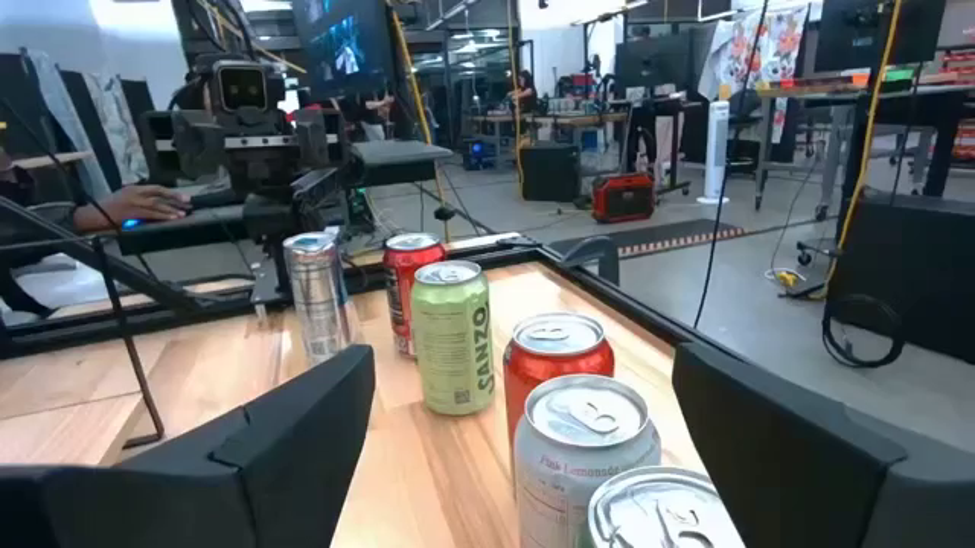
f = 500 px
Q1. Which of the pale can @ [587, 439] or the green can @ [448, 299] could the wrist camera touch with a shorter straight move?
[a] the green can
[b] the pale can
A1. b

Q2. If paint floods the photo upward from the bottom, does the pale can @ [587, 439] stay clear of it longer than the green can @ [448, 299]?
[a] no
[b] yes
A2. a

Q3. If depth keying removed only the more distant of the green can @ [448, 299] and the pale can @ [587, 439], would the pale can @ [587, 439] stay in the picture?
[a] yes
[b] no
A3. a

